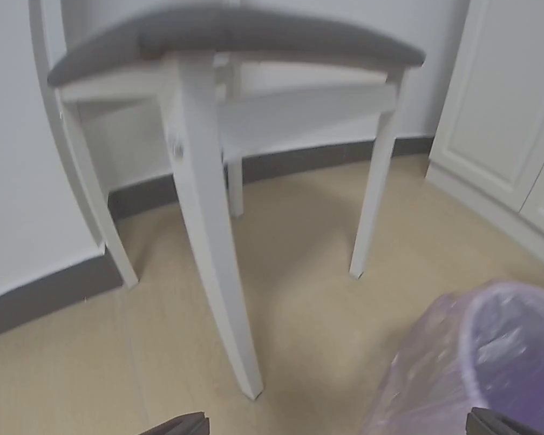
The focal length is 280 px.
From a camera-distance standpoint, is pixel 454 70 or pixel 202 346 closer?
pixel 202 346

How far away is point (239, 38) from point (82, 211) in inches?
19.18

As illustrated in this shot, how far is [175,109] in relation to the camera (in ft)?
0.515

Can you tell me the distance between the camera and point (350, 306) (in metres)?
0.510

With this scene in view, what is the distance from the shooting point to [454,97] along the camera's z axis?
0.805 meters

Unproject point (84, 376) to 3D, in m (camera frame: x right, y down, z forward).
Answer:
(-0.345, 0.254, 0.403)

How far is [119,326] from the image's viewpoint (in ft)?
1.617

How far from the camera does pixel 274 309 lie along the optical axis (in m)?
0.513

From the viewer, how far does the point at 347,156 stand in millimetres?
1068

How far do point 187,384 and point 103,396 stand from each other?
14.9 centimetres

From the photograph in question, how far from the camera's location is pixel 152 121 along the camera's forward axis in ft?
2.381

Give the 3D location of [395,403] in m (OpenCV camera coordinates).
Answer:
(0.097, 0.150, 0.178)

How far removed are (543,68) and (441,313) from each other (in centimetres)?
81.1

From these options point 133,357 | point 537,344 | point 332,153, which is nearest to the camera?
point 537,344

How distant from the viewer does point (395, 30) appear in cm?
85.4

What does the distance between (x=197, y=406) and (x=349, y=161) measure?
976 mm

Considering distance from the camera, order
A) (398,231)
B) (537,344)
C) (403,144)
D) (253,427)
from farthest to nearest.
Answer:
(403,144)
(398,231)
(253,427)
(537,344)

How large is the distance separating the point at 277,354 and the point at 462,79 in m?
0.977

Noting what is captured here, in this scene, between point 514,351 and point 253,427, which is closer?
point 514,351

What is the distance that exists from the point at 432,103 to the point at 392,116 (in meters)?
0.945

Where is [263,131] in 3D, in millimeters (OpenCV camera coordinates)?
(-7, -62, 205)

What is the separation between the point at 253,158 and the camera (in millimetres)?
917

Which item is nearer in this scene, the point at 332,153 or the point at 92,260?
the point at 92,260
